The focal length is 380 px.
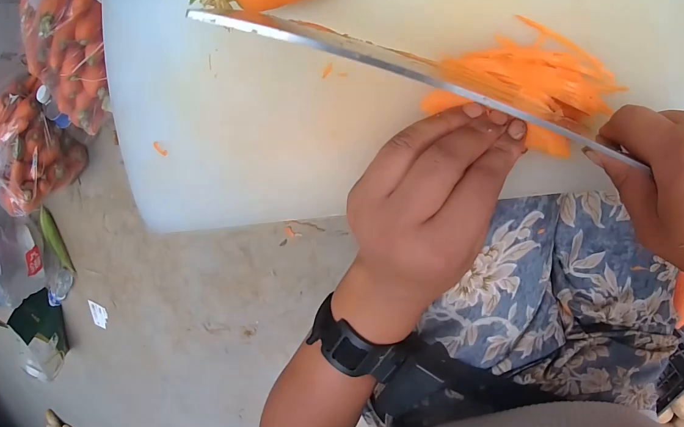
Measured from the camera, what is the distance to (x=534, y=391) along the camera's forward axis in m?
0.277

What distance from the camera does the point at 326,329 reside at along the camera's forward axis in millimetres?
250

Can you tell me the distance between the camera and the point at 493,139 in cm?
17.5

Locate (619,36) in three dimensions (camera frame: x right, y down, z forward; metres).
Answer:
(0.160, -0.111, 0.162)

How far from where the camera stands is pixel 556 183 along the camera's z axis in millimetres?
232

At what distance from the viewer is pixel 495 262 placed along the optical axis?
25.4cm

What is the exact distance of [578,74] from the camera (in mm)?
174

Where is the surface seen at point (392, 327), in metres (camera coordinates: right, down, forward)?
(0.030, 0.075, 0.238)

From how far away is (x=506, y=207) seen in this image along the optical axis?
0.235 meters

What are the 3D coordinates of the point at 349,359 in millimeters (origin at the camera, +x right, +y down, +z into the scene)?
(0, 100, 248)

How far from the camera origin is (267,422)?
0.948 feet

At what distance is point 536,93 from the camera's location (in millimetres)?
172
